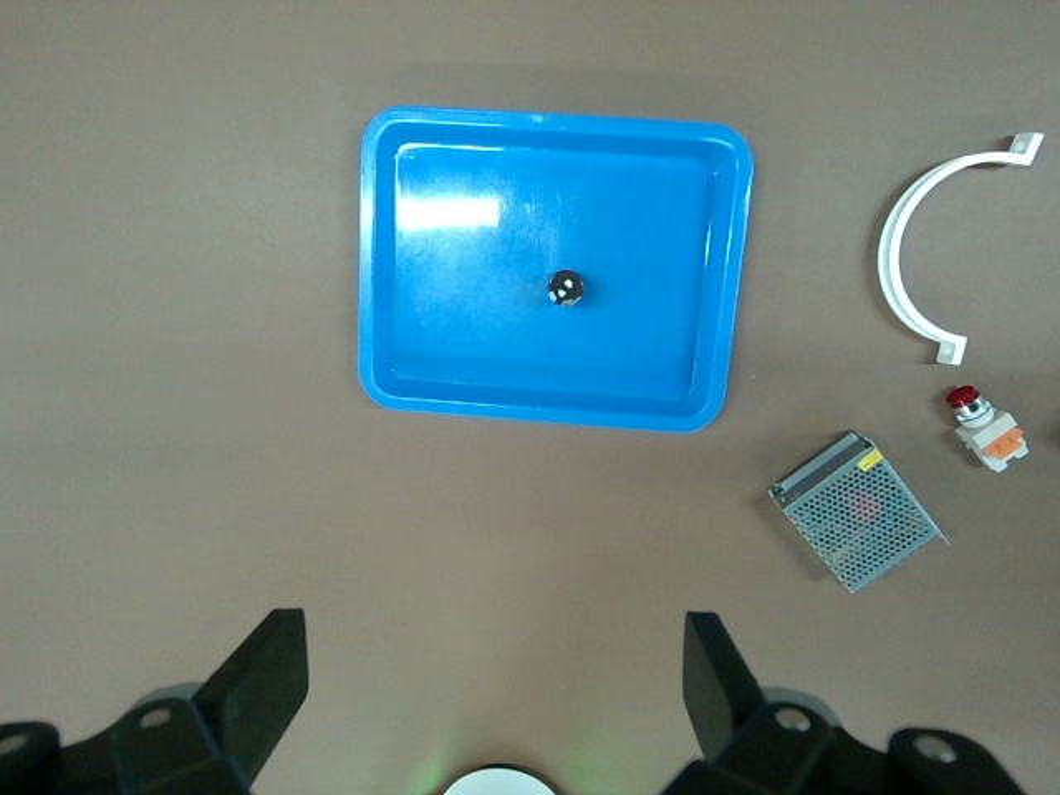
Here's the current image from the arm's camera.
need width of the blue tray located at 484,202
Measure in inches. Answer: ~13.1 inches
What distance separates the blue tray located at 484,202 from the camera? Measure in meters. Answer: ~0.579 meters
